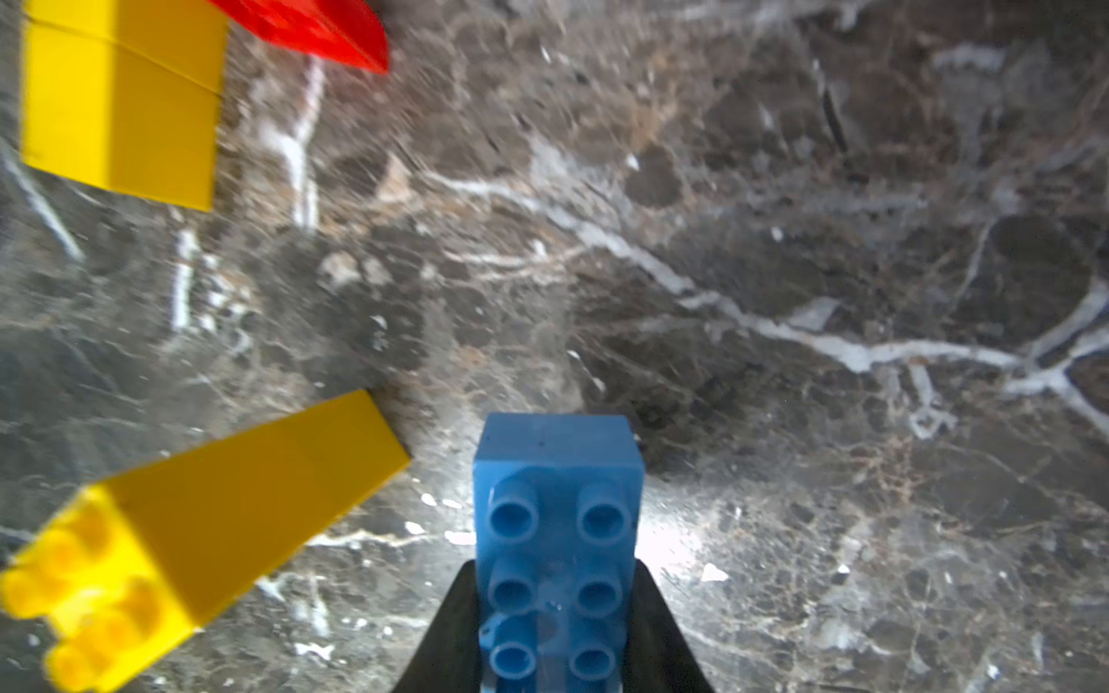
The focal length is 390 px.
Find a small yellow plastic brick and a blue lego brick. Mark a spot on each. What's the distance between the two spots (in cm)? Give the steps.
Small yellow plastic brick: at (163, 540), depth ≈ 7.5 cm
Blue lego brick: at (556, 465), depth ≈ 7.1 cm
Difference across the image ≈ 7.7 cm
Depth difference = 7.5 − 7.1 = 0.4 cm
Distance = √(difference across the image² + depth difference²) = √(7.7² + 0.4²) = 7.7 cm
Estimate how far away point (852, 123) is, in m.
0.11
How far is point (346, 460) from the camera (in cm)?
12.1
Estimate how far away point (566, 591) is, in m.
0.08
